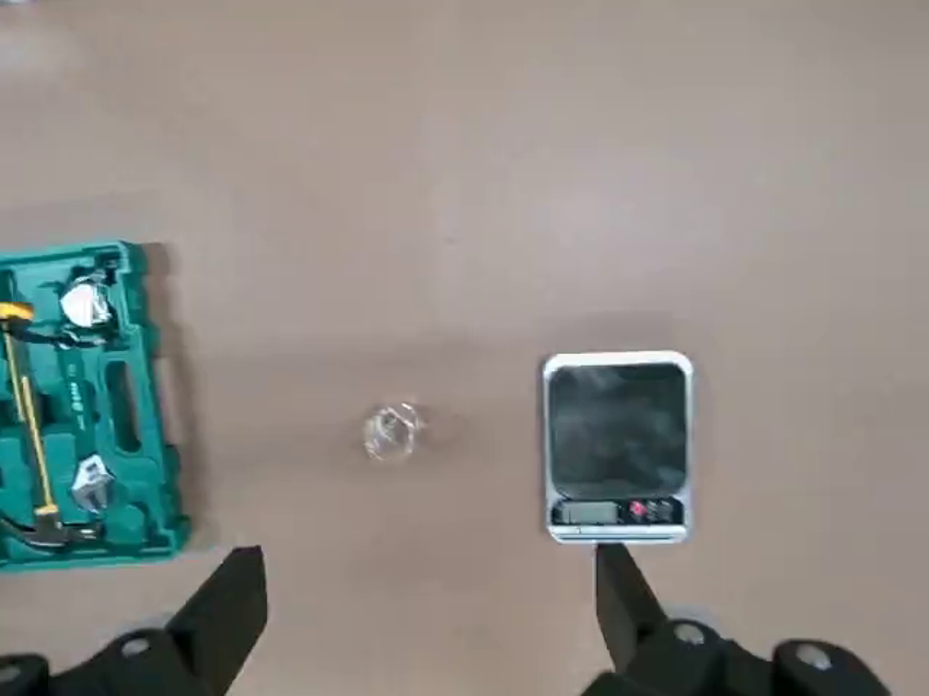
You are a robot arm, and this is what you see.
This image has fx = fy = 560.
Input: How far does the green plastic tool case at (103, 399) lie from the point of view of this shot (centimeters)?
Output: 58.7 cm
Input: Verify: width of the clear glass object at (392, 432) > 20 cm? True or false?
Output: False
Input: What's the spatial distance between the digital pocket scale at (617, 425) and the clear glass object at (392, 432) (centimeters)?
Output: 23.7 cm
